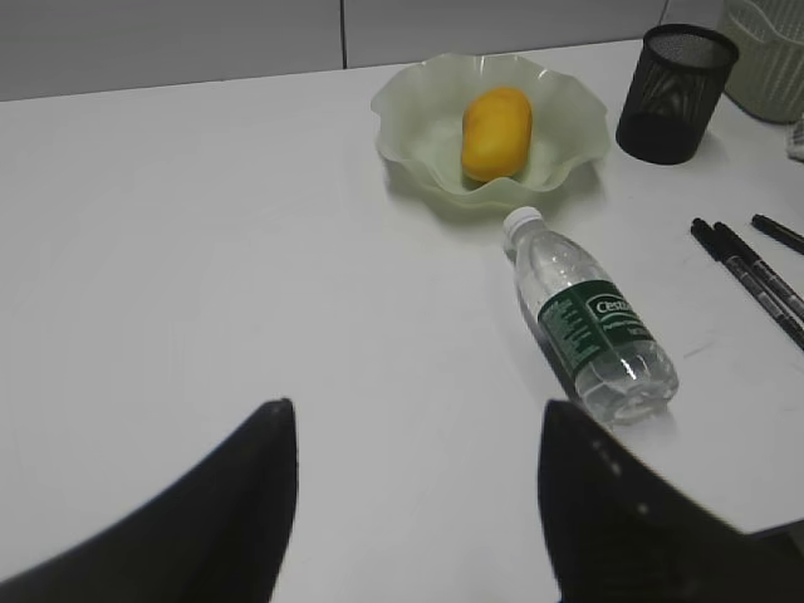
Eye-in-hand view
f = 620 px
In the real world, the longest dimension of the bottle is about 17.4 centimetres.
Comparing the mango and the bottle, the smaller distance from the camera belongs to the bottle.
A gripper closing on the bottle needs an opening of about 5.6 centimetres.
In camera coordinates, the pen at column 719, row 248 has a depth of 50.1 centimetres.
